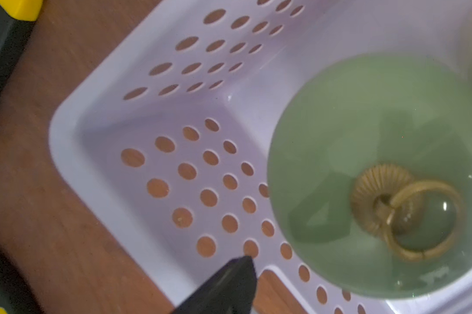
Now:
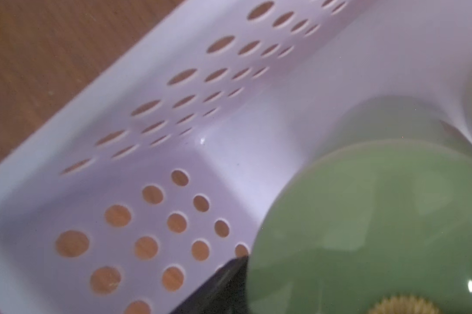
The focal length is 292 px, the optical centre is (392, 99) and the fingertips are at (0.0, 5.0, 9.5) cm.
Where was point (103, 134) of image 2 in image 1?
[154, 64]
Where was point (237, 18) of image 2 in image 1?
out of view
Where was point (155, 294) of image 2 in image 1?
[196, 206]
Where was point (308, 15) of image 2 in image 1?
out of view
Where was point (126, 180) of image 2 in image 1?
[170, 117]
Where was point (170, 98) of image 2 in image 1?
[205, 38]
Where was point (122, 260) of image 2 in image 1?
[168, 178]
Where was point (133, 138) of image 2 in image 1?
[176, 77]
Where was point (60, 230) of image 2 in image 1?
[124, 146]
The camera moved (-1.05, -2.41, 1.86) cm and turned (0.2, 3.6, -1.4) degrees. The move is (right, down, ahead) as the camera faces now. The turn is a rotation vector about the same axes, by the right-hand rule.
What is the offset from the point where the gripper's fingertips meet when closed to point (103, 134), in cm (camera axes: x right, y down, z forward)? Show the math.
In image 1: (154, 64)
Lens distortion: small
With the camera's turn undone = (154, 64) rotated by (-0.2, -3.6, 1.4) degrees = (123, 57)
Disparity in y = 57 - 134 = -77 px
Pixels from centre = 57 - 99 = -42 px
Depth = (focal length · move down - pixels from centre · move ahead) / disparity = (292 · (-2.41) - (-42) · 1.86) / (-77) = (-703.72 - (-78.12)) / (-77) = -625.6 / (-77) = 8.1 cm
Right of the camera = (x - centre x) · depth / focal length = (103 - 392) · 8.1 / 292 = -8.0 cm
Down from the camera = (y - centre y) · depth / focal length = (134 - 99) · 8.1 / 292 = 1.0 cm
Offset = (right, down, depth) - fingertips = (-8.0, 1.0, 8.1) - (0.0, 5.0, 9.5) = (-8.0, -4.0, -1.4) cm
Between the fingers? no
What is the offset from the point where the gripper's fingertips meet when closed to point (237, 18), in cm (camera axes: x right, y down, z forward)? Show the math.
In image 1: out of view, so can't triangulate
Depth ≈ 7.8 cm
Right of the camera ≈ -4.2 cm
Down from the camera ≈ -2.0 cm
Offset = (right, down, depth) - fingertips = (-4.2, -2.0, 7.8) - (0.0, 5.0, 9.5) = (-4.2, -7.0, -1.7) cm
Between the fingers? no
